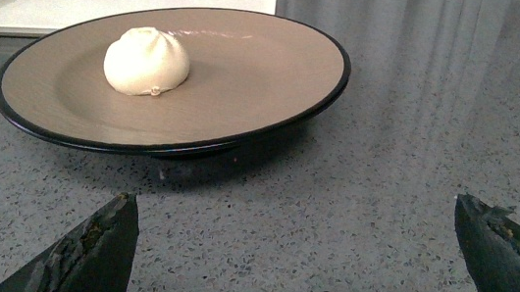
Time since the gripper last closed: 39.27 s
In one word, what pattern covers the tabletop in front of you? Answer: Speckled
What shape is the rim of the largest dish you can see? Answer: The rim is round.
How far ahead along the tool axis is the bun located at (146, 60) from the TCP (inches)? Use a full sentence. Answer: Only counting the approach direction, the bun located at (146, 60) is forward of the fingertip plane by 6.2 inches.
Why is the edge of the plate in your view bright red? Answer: The edge of the plate is not bright red; it is black.
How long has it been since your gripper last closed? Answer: It has been 39.27 s since my gripper last closed.
